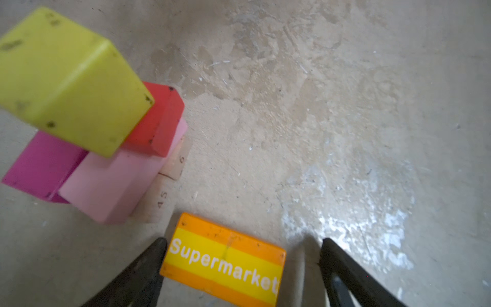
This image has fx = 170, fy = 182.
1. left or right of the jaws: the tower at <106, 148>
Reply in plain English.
To line up with the tower at <106, 148>, the gripper must shift left.
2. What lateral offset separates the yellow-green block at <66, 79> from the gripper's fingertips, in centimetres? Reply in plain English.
The lateral shift required before the jaws line up with the yellow-green block at <66, 79> is 4.7 cm to the left.
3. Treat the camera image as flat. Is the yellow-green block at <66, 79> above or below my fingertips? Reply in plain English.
In the camera image, the yellow-green block at <66, 79> is above the fingertips.
